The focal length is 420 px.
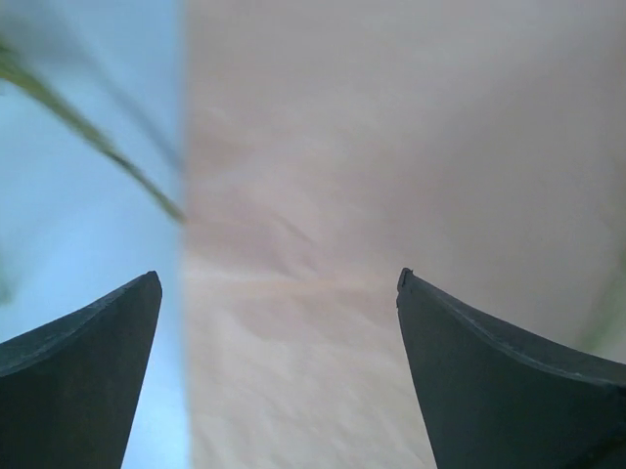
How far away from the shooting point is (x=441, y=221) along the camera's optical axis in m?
0.334

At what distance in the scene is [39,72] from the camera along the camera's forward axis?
1.109ft

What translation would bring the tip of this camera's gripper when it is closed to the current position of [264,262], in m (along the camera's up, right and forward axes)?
(-0.005, -0.025, 0.176)

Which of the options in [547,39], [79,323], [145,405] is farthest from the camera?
[547,39]

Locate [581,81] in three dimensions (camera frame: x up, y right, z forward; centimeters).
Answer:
(12.3, 21.5, 35.2)

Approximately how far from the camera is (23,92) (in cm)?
33.6

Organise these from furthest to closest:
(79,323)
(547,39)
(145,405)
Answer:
(547,39) > (145,405) > (79,323)

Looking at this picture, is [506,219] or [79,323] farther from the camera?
[506,219]

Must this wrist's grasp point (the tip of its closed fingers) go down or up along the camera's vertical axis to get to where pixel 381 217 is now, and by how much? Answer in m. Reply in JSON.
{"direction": "up", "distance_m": 0.030}

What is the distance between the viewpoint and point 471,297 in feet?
1.076

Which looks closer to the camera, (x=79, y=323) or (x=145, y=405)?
(x=79, y=323)

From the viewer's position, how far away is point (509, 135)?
345 mm

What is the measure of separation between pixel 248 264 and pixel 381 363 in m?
0.125

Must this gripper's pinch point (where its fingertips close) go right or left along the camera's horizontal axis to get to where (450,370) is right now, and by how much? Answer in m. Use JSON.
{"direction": "right", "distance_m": 0.046}

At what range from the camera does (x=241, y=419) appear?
312 millimetres

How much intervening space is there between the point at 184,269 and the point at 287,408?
5.19 inches

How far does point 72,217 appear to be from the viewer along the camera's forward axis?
0.325 metres

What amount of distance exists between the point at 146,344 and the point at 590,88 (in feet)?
1.260

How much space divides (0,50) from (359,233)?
341 mm

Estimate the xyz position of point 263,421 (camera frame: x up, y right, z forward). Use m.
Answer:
(-0.140, -0.037, 0.313)

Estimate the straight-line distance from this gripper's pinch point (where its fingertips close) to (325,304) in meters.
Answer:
0.179

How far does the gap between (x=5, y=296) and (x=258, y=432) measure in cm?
22.7

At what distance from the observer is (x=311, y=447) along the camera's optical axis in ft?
1.024

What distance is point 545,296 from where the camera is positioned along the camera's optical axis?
0.330 metres

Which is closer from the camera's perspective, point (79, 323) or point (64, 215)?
point (79, 323)

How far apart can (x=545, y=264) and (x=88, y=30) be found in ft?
1.371

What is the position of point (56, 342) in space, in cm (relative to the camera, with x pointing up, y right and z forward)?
(-2.2, -5.2, 8.2)
